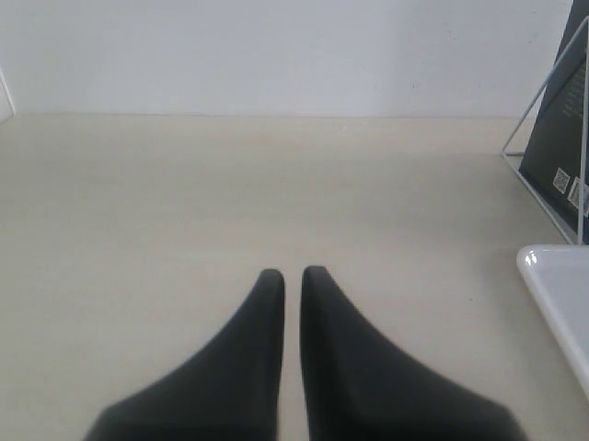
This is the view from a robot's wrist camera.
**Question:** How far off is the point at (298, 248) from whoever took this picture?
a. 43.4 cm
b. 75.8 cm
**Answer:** a

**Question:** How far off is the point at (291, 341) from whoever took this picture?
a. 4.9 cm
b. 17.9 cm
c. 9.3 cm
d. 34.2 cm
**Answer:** d

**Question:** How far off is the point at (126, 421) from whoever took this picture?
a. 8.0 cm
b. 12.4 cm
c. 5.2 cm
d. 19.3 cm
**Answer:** c

